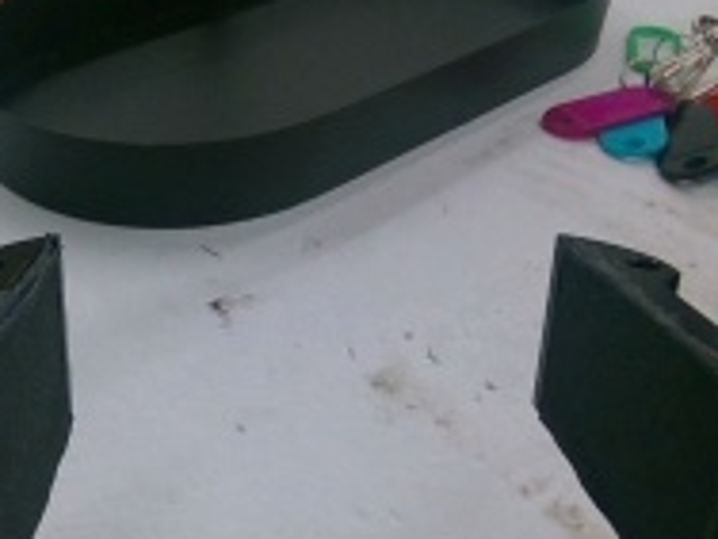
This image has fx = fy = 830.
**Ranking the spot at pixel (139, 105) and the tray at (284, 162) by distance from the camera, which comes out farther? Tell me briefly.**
The spot at pixel (139, 105) is deeper.

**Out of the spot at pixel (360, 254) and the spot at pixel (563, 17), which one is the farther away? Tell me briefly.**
That would be the spot at pixel (563, 17).

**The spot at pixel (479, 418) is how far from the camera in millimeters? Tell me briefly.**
Maybe 206 mm.

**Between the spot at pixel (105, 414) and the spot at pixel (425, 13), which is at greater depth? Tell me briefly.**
The spot at pixel (425, 13) is more distant.

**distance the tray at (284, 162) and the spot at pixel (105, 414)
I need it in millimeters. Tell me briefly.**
Around 98 mm.

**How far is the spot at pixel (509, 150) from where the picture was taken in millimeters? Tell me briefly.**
It's roughly 307 mm from the lens.

